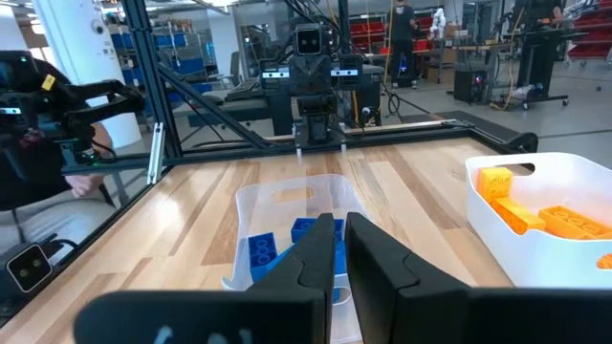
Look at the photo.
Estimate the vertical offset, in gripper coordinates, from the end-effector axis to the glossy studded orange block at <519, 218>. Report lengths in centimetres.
It's 11.2 cm down.
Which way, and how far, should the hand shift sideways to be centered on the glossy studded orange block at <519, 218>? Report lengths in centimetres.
From here, 22.3 cm to the right.
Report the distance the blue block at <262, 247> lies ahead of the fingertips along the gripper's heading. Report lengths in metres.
Something like 0.209 m.
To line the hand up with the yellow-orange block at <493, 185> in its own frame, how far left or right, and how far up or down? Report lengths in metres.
Go 0.214 m to the right and 0.091 m down.
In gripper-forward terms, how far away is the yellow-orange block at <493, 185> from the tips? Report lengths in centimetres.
Roughly 25.2 cm.
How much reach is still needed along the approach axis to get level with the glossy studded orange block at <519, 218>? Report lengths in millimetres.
It's 208 mm.
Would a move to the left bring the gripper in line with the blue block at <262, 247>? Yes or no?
Yes
